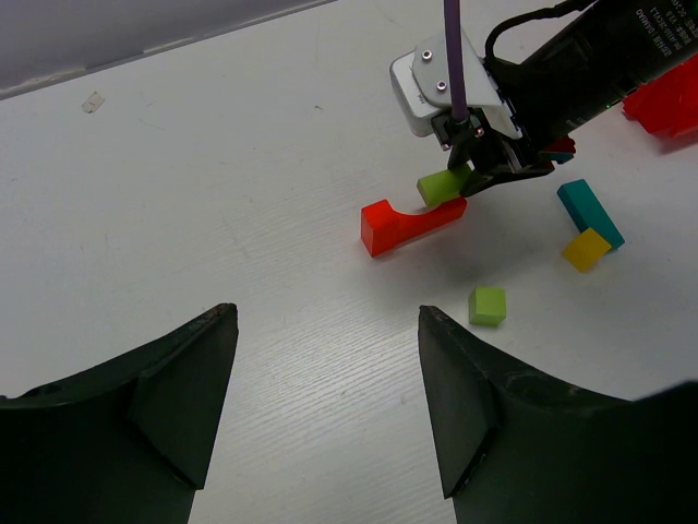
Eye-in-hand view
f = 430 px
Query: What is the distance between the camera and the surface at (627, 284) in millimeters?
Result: 386 mm
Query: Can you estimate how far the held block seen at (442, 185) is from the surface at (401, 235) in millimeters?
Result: 57 mm
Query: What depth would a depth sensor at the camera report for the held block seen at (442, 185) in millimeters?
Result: 380 mm
